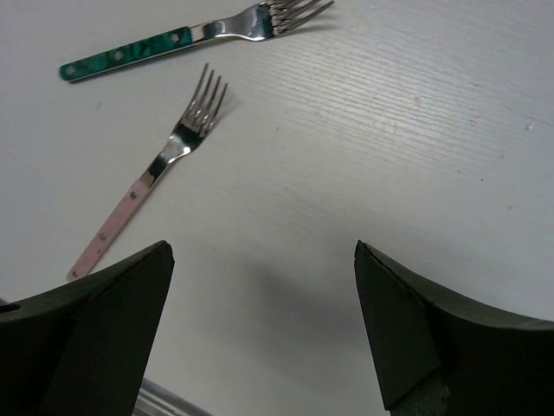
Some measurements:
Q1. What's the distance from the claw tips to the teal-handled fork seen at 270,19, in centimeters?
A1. 16.2 cm

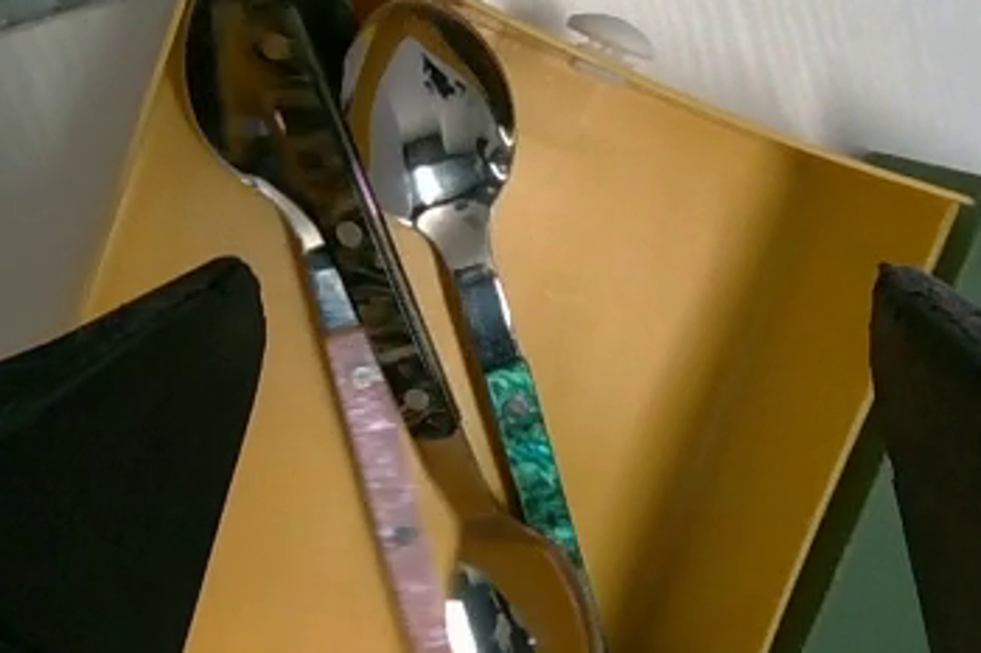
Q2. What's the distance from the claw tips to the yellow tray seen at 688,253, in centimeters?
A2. 16.5 cm

